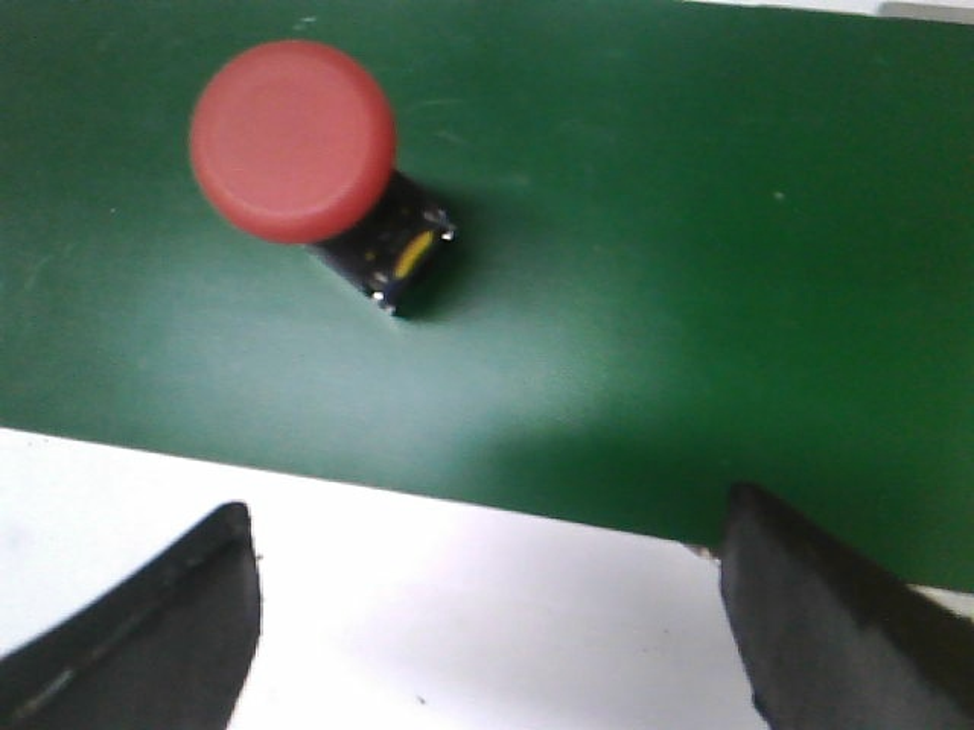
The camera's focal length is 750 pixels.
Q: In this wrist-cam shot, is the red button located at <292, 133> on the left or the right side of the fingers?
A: Left.
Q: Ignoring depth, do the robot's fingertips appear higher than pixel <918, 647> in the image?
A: Yes.
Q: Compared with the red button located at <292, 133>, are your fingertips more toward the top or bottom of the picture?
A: Bottom.
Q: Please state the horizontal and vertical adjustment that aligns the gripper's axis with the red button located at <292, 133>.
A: 3.6 cm to the left / 6.0 cm up.
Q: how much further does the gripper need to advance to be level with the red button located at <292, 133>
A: ~3.5 cm.
